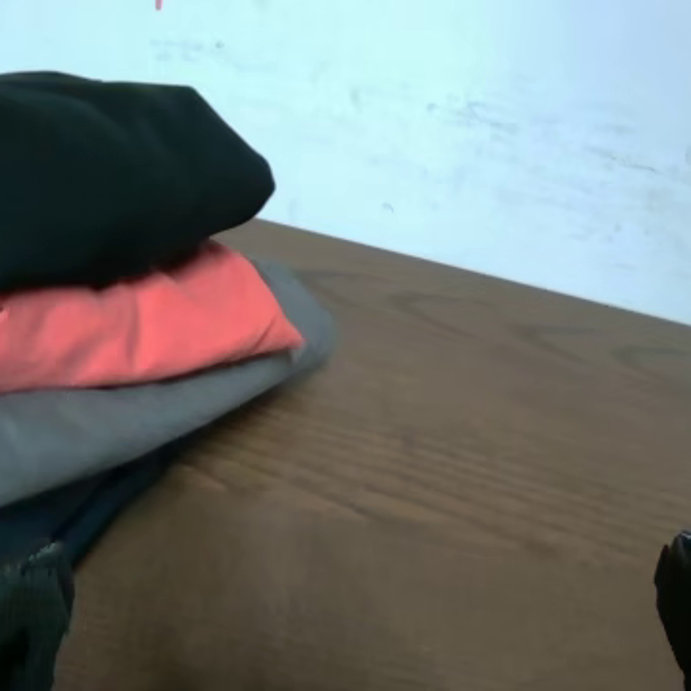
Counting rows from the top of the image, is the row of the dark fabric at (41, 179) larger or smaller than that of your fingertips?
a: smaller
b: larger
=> a
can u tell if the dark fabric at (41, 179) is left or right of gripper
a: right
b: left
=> b
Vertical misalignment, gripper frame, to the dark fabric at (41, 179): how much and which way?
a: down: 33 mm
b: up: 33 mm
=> b
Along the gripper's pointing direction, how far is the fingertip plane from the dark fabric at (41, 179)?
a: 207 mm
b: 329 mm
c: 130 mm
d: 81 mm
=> c
